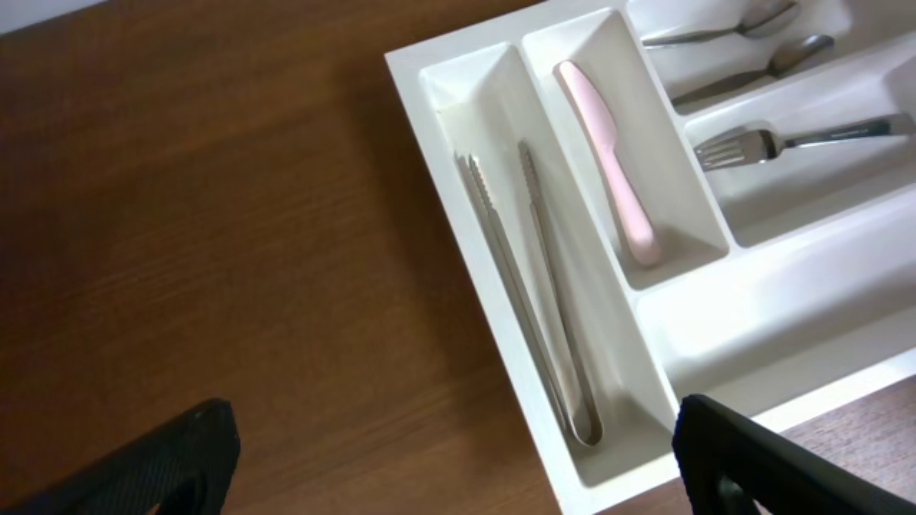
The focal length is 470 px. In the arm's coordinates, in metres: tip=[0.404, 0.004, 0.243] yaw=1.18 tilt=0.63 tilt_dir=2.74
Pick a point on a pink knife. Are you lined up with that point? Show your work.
Pink knife: at (590, 106)
Where the gripper would land, going straight down: (452, 361)
Offset right in the image ≈ 0.106 m
Offset up in the image ≈ 0.202 m
Image right, in the arm's axes = (cos(yaw), sin(yaw)) = (cos(1.18), sin(1.18)) = (0.381, 0.925)
Image up, in the arm's axes = (-sin(yaw), cos(yaw)) = (-0.925, 0.381)
Move = offset right × image right + offset up × image up = 0.106 × (0.381, 0.925) + 0.202 × (-0.925, 0.381) = (-0.146, 0.175) m
New position = tip + move = (0.404, 0.004) + (-0.146, 0.175) = (0.258, 0.179) m
Distance to move = √((-0.146)² + 0.175²) = 0.228 m
Lined up (within 0.02 m)? 0.228 ≥ 0.02, so no
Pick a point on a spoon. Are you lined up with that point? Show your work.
Spoon: at (796, 50)
Where the gripper would land, going straight down: (452, 361)
Offset right in the image ≈ 0.279 m
Offset up in the image ≈ 0.253 m
Image right, in the arm's axes = (cos(yaw), sin(yaw)) = (cos(1.18), sin(1.18)) = (0.381, 0.925)
Image up, in the arm's axes = (-sin(yaw), cos(yaw)) = (-0.925, 0.381)
Move = offset right × image right + offset up × image up = 0.279 × (0.381, 0.925) + 0.253 × (-0.925, 0.381) = (-0.128, 0.354) m
New position = tip + move = (0.404, 0.004) + (-0.128, 0.354) = (0.276, 0.358) m
Distance to move = √((-0.128)² + 0.354²) = 0.376 m
Lined up (within 0.02 m)? 0.376 ≥ 0.02, so no
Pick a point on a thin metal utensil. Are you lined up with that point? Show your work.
Thin metal utensil: at (494, 219)
Where the gripper would land, going straight down: (452, 361)
Offset right in the image ≈ 0.030 m
Offset up in the image ≈ 0.108 m
Image right, in the arm's axes = (cos(yaw), sin(yaw)) = (cos(1.18), sin(1.18)) = (0.381, 0.925)
Image up, in the arm's axes = (-sin(yaw), cos(yaw)) = (-0.925, 0.381)
Move = offset right × image right + offset up × image up = 0.030 × (0.381, 0.925) + 0.108 × (-0.925, 0.381) = (-0.088, 0.069) m
New position = tip + move = (0.404, 0.004) + (-0.088, 0.069) = (0.316, 0.073) m
Distance to move = √((-0.088)² + 0.069²) = 0.112 m
Lined up (within 0.02 m)? 0.112 ≥ 0.02, so no
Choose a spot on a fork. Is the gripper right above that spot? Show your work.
Fork: at (736, 149)
Where the gripper would land, going straight down: (452, 361)
Offset right in the image ≈ 0.222 m
Offset up in the image ≈ 0.167 m
Image right, in the arm's axes = (cos(yaw), sin(yaw)) = (cos(1.18), sin(1.18)) = (0.381, 0.925)
Image up, in the arm's axes = (-sin(yaw), cos(yaw)) = (-0.925, 0.381)
Move = offset right × image right + offset up × image up = 0.222 × (0.381, 0.925) + 0.167 × (-0.925, 0.381) = (-0.070, 0.269) m
New position = tip + move = (0.404, 0.004) + (-0.070, 0.269) = (0.334, 0.273) m
Distance to move = √((-0.070)² + 0.269²) = 0.278 m
Lined up (within 0.02 m)? 0.278 ≥ 0.02, so no
